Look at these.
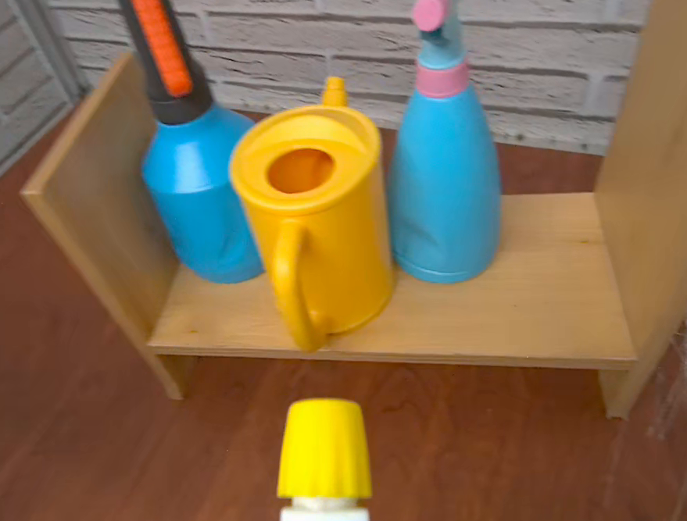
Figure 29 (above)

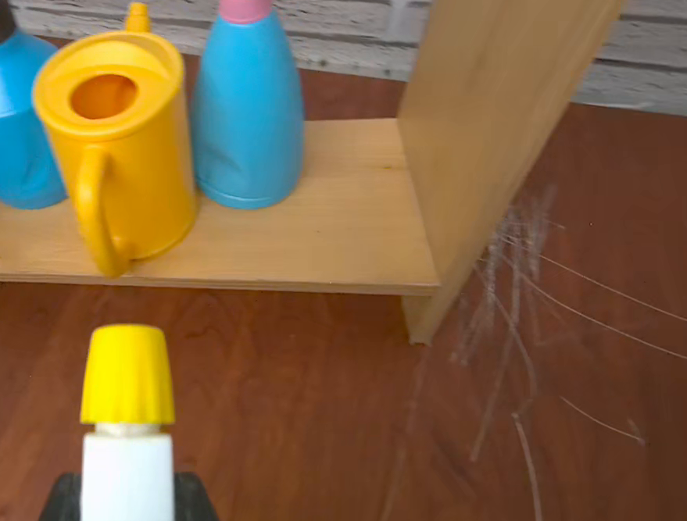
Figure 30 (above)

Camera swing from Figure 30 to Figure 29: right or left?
Left
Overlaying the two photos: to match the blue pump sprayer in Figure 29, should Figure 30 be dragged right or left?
Right
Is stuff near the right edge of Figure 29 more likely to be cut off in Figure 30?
No
